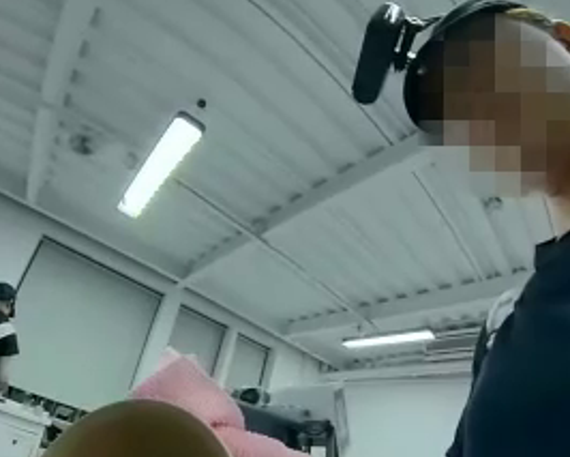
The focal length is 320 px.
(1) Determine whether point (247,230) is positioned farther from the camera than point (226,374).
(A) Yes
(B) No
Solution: B
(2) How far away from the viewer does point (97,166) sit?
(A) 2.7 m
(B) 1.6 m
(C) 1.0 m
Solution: A
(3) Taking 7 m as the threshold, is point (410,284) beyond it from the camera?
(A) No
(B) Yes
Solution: A
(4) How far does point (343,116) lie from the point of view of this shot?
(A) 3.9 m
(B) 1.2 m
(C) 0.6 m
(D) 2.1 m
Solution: D
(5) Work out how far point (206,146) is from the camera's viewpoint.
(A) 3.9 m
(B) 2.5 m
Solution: B
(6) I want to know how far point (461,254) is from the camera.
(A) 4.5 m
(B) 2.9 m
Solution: B
